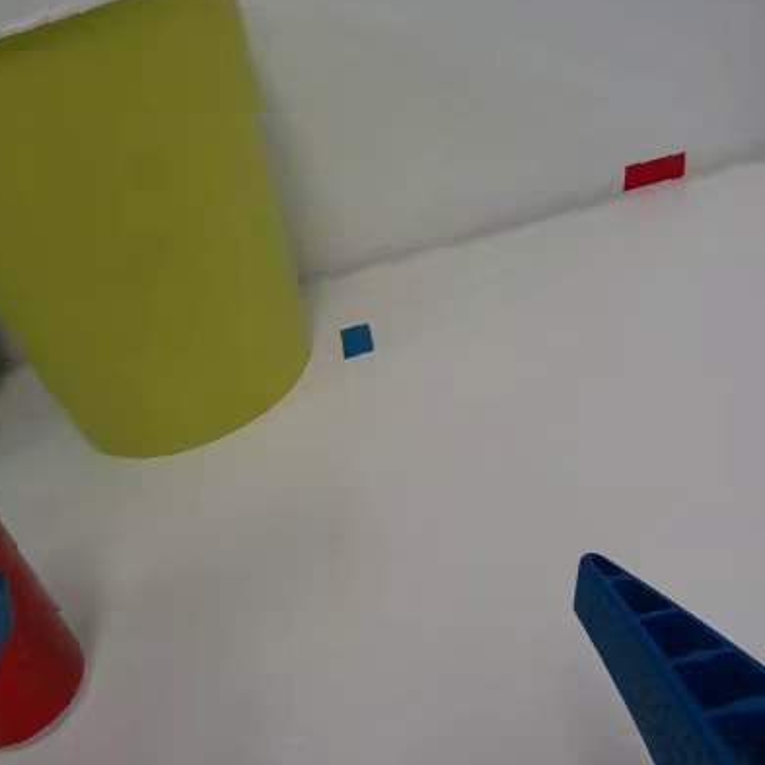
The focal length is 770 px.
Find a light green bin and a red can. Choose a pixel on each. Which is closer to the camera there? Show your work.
Light green bin: at (106, 246), depth ≈ 36.3 cm
Red can: at (28, 666), depth ≈ 28.0 cm
Depths: 28.0 < 36.3
Answer: red can
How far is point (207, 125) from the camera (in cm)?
36.0
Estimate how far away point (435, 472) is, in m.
0.361
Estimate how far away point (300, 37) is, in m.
0.491
